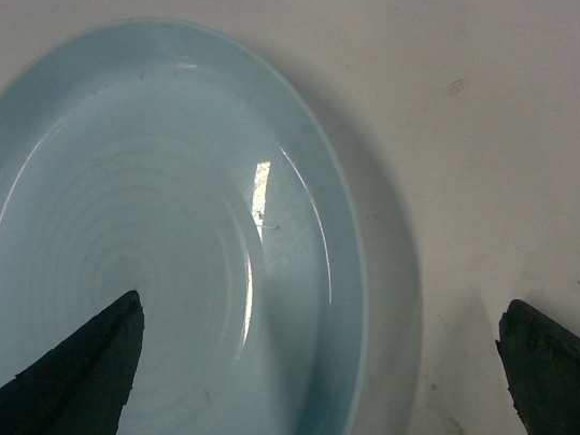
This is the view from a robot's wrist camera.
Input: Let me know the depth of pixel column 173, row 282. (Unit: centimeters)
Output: It's roughly 14.8 centimeters from the lens.
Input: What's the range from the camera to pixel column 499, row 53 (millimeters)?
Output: About 121 millimeters from the camera.
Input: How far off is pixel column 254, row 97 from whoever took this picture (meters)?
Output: It's roughly 0.144 meters from the lens.
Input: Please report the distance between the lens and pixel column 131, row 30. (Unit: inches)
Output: I'd say 6.3 inches.
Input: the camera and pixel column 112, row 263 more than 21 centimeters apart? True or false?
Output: false
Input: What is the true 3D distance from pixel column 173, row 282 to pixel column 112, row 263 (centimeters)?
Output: Approximately 2.9 centimeters.
